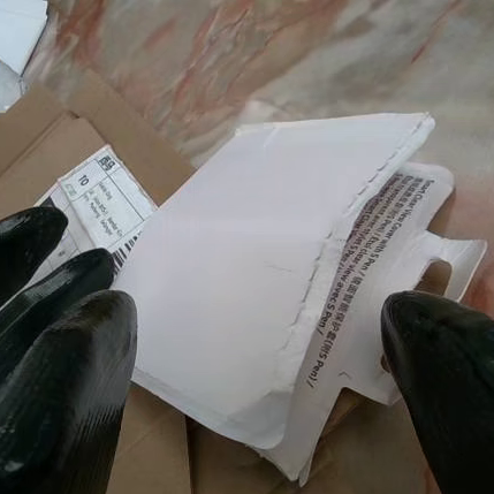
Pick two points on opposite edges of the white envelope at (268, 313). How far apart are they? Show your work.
Real size ≈ 9.8 cm
Edges: (200, 422), (395, 114)
Apparent size = √((395 − 200)² + (422 − 114)²) = 365 px
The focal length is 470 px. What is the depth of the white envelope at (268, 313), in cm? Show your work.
Distance = focal length × real size / apparent size = 470 × 9.8 / 365 = 12.6 cm
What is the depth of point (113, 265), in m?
0.192
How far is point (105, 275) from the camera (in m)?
0.184
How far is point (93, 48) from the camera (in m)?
0.325
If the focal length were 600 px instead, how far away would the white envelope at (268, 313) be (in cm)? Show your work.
Distance = focal length × real size / apparent size = 600 × 9.8 / 365 = 16.1 cm
